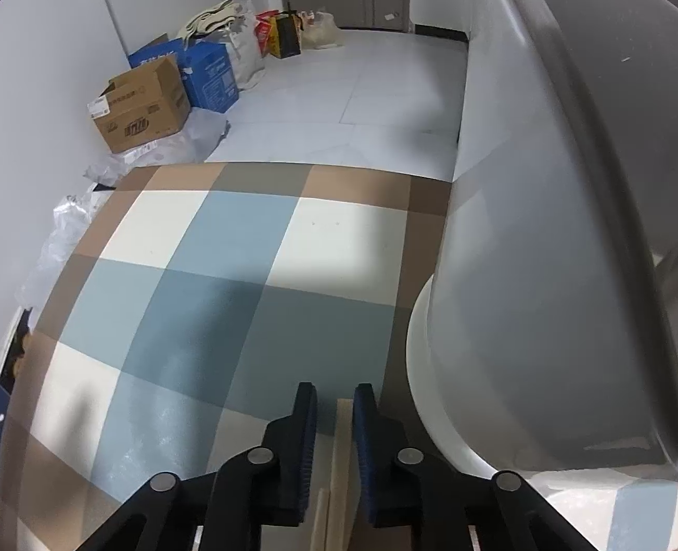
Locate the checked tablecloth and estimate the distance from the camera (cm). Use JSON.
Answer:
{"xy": [234, 282], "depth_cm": 15.5}

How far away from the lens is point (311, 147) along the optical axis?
35.60 inches

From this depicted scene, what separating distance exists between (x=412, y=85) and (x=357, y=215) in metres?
1.27

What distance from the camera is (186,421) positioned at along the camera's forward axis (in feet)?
0.39

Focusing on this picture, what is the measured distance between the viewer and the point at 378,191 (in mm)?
187

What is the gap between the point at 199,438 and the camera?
0.11 metres

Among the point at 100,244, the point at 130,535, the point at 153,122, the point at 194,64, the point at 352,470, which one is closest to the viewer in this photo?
the point at 130,535

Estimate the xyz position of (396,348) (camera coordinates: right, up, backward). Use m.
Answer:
(0.025, -0.031, -0.133)

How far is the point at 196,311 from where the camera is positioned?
0.15 meters

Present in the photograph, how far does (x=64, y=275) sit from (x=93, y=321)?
63mm

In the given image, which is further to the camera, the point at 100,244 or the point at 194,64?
the point at 194,64

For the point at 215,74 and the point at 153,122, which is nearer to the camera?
the point at 153,122

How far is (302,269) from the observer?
158 mm

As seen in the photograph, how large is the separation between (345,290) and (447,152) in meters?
0.87

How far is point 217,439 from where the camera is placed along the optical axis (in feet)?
0.37

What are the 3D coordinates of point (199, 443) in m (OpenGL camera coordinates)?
(-0.059, -0.069, -0.112)

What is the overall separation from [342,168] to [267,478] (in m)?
0.18

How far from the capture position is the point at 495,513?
0.05 metres

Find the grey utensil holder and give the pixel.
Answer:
(526, 271)
